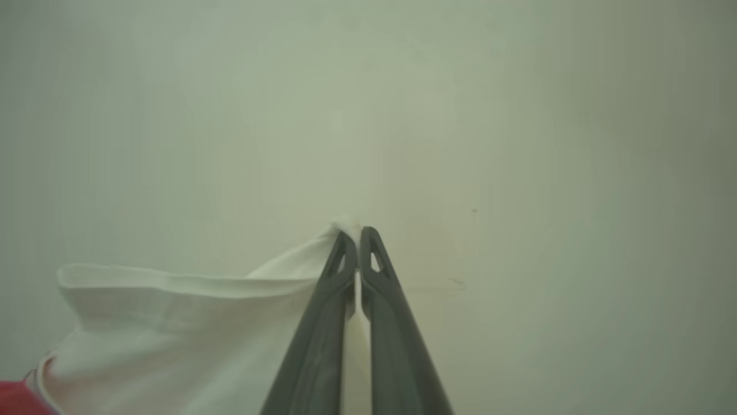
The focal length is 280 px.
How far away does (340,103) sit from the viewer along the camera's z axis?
0.44 m

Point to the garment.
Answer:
(189, 323)

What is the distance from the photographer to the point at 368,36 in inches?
17.51

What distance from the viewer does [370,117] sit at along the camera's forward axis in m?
0.44

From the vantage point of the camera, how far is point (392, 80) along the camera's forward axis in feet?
1.44

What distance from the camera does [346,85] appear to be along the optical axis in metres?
0.44

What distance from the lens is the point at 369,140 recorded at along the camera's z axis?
437mm
